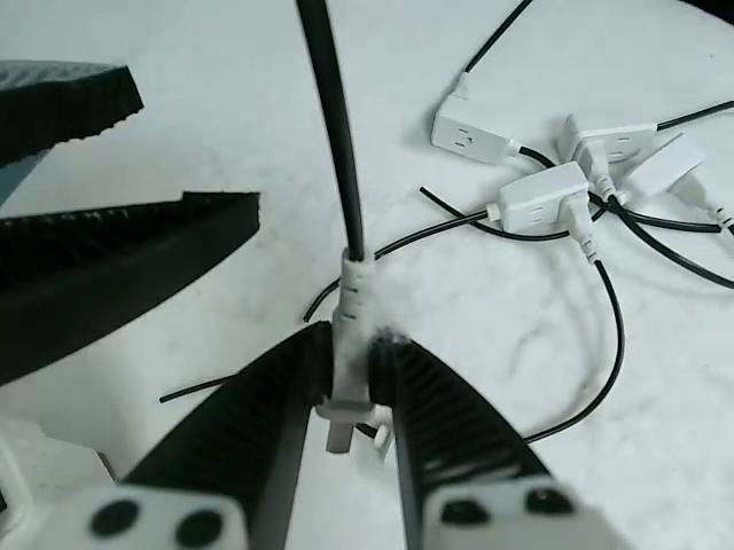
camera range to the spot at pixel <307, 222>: 33.2 cm.
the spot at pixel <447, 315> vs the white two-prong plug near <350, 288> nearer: The white two-prong plug near <350, 288>.
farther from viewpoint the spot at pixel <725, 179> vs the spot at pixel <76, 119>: The spot at pixel <725, 179>.
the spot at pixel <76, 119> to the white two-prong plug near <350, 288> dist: 7.8 cm.
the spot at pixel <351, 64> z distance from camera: 40.3 cm.
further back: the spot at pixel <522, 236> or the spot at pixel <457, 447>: The spot at pixel <522, 236>.
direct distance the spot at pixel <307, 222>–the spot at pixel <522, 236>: 13.2 cm.
